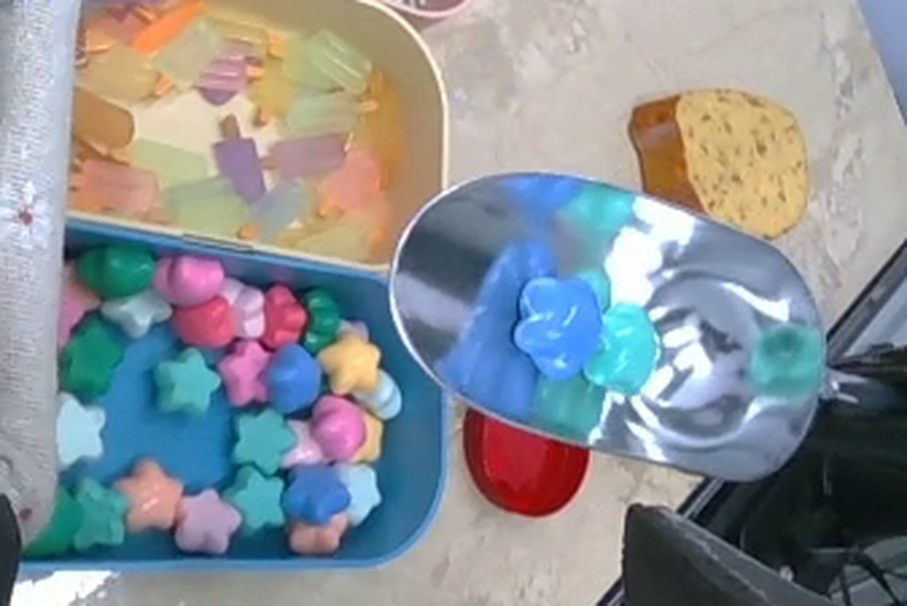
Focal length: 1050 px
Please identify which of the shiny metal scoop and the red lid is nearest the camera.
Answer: The shiny metal scoop.
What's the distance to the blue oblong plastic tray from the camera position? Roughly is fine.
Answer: Looks like 360mm.
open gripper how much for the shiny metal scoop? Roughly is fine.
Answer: Best guess: 58mm.
